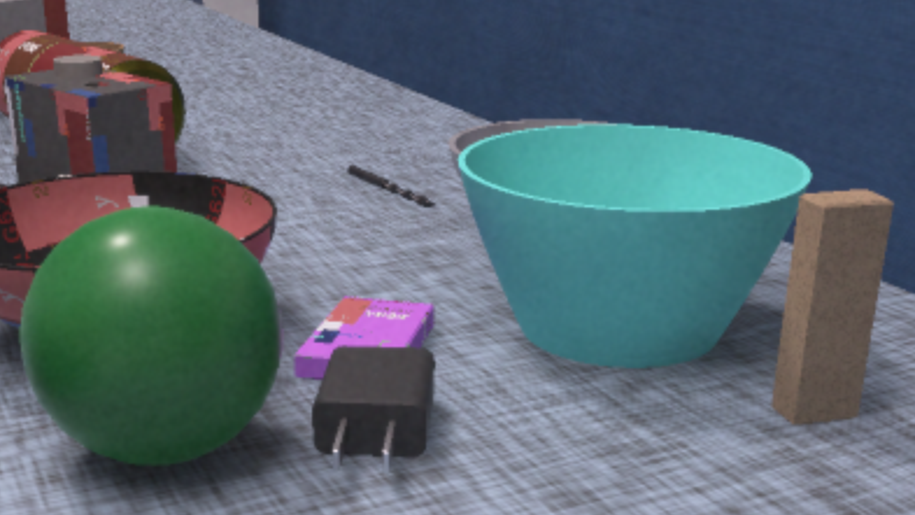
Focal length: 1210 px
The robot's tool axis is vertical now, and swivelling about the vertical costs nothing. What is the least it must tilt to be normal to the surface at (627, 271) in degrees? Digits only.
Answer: 69
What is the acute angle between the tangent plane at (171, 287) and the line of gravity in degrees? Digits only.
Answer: 40
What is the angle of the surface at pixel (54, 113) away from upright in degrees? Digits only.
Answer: 0
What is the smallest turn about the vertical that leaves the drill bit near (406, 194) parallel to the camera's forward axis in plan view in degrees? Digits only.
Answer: 34
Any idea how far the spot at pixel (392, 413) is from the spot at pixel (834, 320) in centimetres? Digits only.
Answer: 12
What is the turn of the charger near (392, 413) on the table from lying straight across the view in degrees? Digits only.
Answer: 87
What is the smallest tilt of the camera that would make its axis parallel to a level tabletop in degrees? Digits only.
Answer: 18
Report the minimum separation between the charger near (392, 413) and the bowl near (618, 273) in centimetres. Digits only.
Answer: 4
